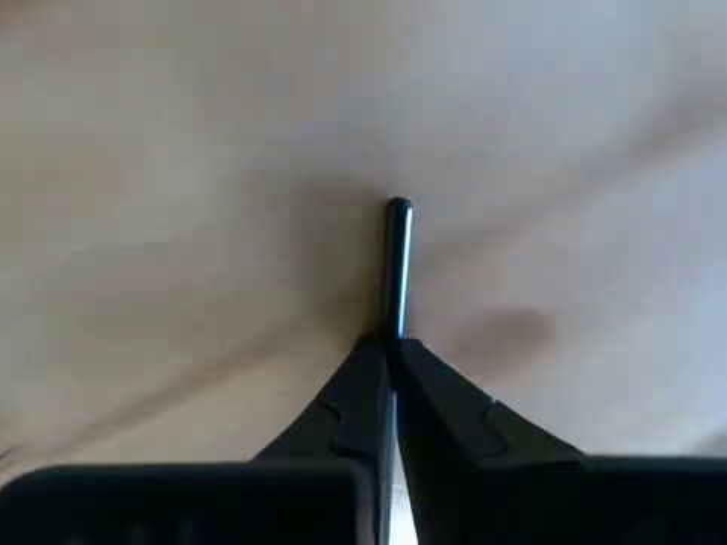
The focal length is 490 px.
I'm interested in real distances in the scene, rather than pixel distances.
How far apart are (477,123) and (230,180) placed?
0.04m

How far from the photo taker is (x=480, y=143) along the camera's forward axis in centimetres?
8.1

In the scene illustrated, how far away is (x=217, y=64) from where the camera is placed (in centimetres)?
7.1

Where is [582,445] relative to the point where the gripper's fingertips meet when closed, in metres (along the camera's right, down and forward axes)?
(0.042, 0.019, 0.001)

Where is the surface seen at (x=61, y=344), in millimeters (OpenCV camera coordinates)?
(-53, 13, 83)

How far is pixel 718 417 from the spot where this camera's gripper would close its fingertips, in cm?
7.4

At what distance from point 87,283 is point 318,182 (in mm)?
42

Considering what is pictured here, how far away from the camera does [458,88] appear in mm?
77

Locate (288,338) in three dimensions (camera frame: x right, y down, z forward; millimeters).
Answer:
(-14, 12, 89)

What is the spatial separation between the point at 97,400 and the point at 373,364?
5.1cm

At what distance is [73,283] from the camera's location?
80 millimetres

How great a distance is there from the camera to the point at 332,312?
0.09m

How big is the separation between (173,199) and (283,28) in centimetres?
3.1

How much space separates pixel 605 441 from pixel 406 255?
0.07 metres

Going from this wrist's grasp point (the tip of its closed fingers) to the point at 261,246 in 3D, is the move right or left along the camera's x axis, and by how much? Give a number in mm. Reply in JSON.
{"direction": "left", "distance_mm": 24}

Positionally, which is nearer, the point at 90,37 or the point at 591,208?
the point at 90,37

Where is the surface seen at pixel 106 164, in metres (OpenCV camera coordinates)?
(-0.039, -0.017, 0.073)

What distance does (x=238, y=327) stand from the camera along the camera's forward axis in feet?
0.28

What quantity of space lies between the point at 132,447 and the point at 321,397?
4.5 cm

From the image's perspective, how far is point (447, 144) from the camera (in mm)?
80

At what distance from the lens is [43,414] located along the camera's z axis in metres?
0.09

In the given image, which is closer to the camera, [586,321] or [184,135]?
[184,135]

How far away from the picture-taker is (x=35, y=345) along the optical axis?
83 millimetres

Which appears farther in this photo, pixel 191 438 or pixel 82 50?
pixel 191 438

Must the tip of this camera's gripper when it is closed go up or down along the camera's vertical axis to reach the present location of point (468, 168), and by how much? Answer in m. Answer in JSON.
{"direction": "up", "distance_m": 0.036}
